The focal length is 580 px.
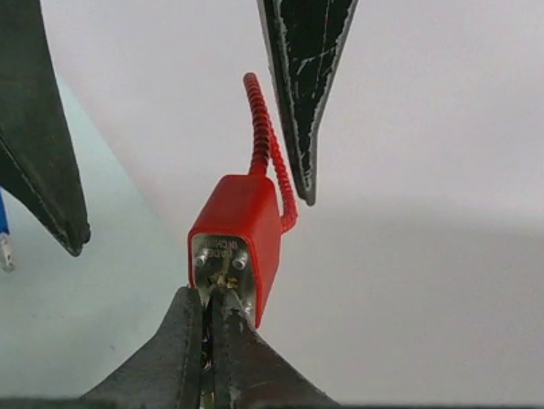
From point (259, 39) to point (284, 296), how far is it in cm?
31.1

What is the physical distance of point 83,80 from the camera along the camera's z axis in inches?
28.76

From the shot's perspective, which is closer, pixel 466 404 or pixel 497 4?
pixel 497 4

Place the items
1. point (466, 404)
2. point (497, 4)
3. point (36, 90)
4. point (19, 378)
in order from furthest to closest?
1. point (466, 404)
2. point (497, 4)
3. point (19, 378)
4. point (36, 90)

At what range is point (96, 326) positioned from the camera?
1.573 feet

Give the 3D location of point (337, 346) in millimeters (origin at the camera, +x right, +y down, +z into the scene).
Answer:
(79, 175, 716)

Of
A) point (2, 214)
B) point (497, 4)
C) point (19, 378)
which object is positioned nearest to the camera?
point (19, 378)

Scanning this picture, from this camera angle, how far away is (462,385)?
0.700 meters

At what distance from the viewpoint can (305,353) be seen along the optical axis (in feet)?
2.371

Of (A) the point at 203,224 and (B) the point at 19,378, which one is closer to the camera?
(A) the point at 203,224

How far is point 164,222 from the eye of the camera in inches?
28.82

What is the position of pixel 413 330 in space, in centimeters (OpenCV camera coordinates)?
(16.5, 15.0, 70.2)

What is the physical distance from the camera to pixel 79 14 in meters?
0.723

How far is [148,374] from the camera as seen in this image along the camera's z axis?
8.5cm

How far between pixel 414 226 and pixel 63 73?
0.478 m

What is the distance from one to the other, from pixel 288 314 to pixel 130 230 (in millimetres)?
224

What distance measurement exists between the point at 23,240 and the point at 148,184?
0.912ft

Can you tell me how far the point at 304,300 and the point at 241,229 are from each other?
58.7 cm

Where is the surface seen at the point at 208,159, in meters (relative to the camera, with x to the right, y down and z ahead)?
(-0.080, -0.055, 0.717)

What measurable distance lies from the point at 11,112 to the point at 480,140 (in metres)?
0.601

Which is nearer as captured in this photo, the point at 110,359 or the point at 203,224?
the point at 203,224

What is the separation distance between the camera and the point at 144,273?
0.612m

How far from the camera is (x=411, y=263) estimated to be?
0.695 meters
